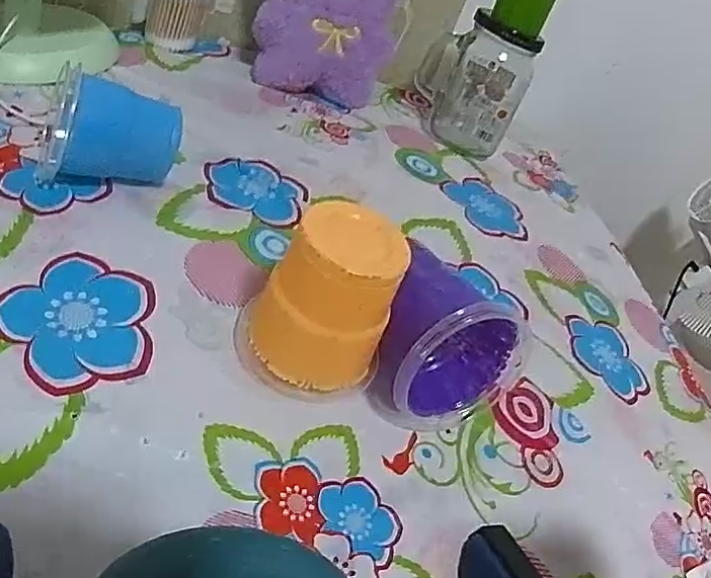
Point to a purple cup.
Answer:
[449, 336]

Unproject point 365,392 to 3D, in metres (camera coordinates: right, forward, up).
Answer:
(0.006, 0.327, -0.054)

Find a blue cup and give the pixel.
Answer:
(113,138)

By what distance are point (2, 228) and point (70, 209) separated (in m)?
0.05

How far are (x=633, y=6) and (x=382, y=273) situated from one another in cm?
65.2

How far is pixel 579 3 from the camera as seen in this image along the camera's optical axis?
2.220ft

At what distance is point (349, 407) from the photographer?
316 millimetres

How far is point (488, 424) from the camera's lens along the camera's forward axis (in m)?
0.35

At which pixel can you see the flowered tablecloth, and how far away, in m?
[62,416], 0.246 m

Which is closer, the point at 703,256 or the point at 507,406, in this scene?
the point at 507,406

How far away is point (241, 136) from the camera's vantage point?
1.593 feet

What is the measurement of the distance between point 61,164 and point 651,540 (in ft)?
1.40

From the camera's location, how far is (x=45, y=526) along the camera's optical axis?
20.7cm

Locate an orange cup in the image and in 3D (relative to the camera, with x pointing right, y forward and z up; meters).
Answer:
(330,299), at (-0.011, 0.274, -0.004)

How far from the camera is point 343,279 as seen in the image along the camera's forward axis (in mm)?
267

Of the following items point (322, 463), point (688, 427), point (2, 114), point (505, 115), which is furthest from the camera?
point (505, 115)

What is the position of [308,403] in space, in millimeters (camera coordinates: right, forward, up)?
(-23, 308, -57)

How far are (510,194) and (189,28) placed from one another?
1.168ft

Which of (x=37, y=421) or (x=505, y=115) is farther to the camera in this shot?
(x=505, y=115)

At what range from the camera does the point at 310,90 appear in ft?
1.97

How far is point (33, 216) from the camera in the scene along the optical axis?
1.091ft
